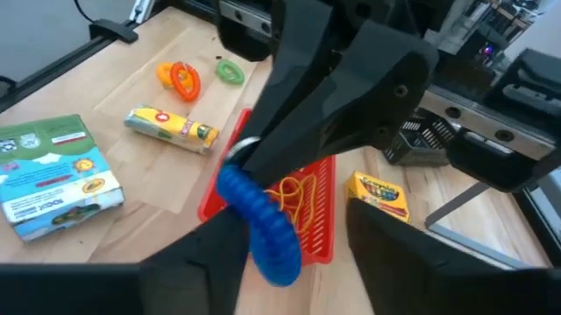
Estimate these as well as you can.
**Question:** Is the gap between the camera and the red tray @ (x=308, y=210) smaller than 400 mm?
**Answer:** yes

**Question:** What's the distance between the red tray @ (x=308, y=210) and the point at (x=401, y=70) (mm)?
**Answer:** About 214 mm, straight-line.

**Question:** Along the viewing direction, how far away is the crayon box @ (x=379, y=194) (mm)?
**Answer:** About 353 mm from the camera.

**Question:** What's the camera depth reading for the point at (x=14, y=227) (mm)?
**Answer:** I'd estimate 195 mm.

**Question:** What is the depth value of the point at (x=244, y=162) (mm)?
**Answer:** Looks like 102 mm.

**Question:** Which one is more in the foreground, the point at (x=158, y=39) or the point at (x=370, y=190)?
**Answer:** The point at (x=370, y=190) is closest.

